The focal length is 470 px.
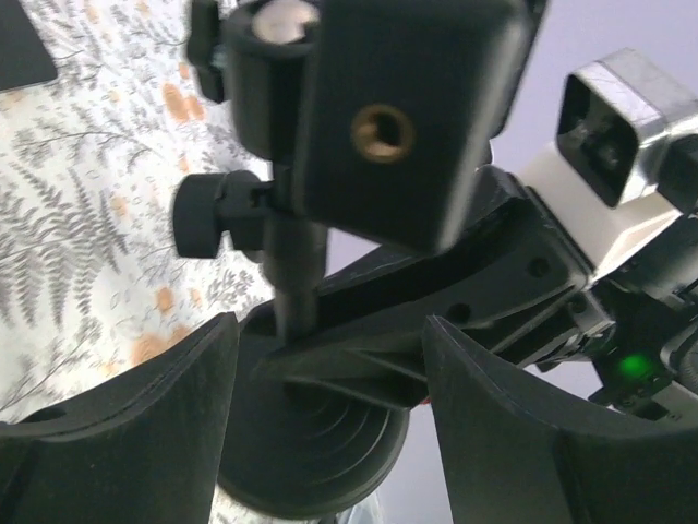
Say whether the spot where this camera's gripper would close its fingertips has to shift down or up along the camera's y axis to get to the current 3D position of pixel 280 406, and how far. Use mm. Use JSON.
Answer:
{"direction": "down", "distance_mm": 45}

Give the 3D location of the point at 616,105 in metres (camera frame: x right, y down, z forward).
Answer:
(0.087, -0.051, 0.154)

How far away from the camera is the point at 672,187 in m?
0.158

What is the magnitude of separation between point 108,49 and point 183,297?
21.4cm

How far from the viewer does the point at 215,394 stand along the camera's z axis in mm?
120

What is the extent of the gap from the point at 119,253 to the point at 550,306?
295 mm

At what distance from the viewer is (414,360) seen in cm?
18.7

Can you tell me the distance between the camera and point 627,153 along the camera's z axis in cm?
15.7

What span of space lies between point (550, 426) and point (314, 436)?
0.521 ft

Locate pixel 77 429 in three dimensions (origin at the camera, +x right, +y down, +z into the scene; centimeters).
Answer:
(-3.8, 2.3, 6.4)

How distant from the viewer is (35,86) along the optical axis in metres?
0.299

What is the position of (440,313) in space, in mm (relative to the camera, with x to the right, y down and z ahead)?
(34, 20, 178)

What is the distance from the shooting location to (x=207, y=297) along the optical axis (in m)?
0.439

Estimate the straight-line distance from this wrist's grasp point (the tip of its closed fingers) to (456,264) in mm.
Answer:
71

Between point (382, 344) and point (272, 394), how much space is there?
0.061 meters

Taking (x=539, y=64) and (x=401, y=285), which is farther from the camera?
(x=539, y=64)

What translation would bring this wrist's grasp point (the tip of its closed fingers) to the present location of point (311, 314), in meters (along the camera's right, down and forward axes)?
(-0.009, -0.001, 0.023)

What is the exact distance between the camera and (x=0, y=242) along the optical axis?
0.251 meters

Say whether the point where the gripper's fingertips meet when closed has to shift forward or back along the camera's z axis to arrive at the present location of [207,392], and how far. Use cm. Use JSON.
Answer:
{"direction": "back", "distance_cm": 3.5}

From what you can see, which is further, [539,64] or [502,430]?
[539,64]

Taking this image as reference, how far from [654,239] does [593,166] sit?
0.071 metres

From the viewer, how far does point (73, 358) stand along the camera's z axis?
0.279m

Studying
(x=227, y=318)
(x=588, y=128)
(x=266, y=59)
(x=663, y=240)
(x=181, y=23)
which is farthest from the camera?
(x=181, y=23)

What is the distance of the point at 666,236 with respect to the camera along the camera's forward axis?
218 millimetres

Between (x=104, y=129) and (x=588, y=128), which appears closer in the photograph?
(x=588, y=128)

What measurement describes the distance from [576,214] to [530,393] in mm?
122

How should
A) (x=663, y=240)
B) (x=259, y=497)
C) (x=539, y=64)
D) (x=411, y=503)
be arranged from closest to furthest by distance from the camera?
(x=259, y=497) < (x=663, y=240) < (x=539, y=64) < (x=411, y=503)
